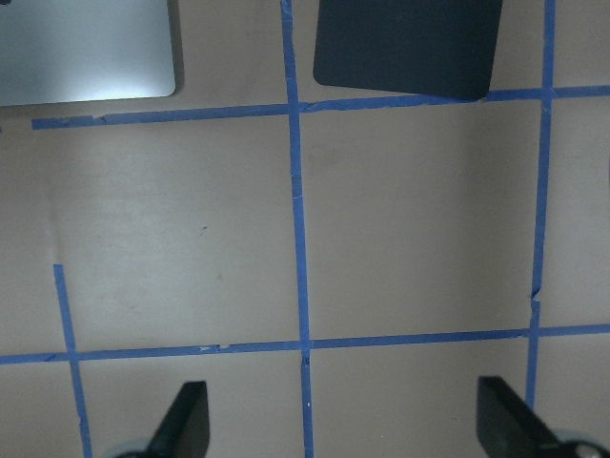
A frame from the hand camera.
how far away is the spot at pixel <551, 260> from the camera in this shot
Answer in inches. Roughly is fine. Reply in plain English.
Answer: The range from the camera to the spot at pixel <551, 260> is 17 inches.
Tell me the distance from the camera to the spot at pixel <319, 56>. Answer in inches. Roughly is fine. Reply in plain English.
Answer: The distance from the camera to the spot at pixel <319, 56> is 16 inches.
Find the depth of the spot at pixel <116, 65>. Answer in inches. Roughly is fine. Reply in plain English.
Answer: Along the camera's viewing axis, the spot at pixel <116, 65> is 16 inches out.
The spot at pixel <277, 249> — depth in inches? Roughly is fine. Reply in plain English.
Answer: Relative to the camera, the spot at pixel <277, 249> sits at a depth of 17 inches.
